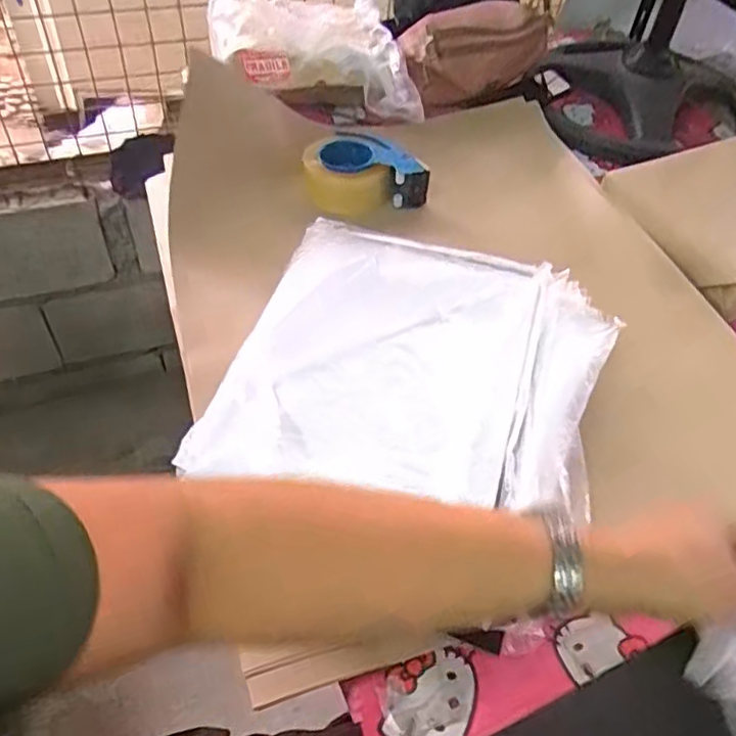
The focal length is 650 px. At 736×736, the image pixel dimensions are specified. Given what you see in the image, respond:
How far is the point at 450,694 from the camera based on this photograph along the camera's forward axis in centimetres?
51.2

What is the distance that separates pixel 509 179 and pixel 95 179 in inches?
29.72

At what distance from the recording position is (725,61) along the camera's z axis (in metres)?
1.331

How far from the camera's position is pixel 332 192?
0.908 metres

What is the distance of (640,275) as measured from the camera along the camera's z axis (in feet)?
2.682

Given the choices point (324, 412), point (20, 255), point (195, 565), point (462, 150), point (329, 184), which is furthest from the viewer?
point (20, 255)

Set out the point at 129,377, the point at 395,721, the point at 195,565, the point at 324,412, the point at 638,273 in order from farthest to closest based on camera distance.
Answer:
the point at 129,377 → the point at 638,273 → the point at 324,412 → the point at 395,721 → the point at 195,565

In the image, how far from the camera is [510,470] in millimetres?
580

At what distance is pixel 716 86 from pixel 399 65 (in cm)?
56.9

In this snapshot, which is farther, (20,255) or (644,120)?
(20,255)

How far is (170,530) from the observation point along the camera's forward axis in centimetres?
29.3

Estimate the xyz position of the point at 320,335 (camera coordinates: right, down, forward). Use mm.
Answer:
(-47, -32, 643)

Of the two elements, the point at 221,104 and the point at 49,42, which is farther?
the point at 49,42

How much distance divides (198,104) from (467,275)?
1.468 feet

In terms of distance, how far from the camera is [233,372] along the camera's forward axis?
0.608m

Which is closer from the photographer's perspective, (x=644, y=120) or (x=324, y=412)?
(x=324, y=412)

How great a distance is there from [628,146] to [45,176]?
0.994 m

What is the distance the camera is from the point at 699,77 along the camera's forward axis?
1.113 m

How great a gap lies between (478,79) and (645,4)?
0.507m

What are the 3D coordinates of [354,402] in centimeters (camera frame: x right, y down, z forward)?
(-1.3, 3.3, 62.5)

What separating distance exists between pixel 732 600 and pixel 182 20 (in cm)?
114.3

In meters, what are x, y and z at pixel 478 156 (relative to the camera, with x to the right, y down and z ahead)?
(0.171, -0.325, 1.001)

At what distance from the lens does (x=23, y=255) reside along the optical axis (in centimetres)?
124.4
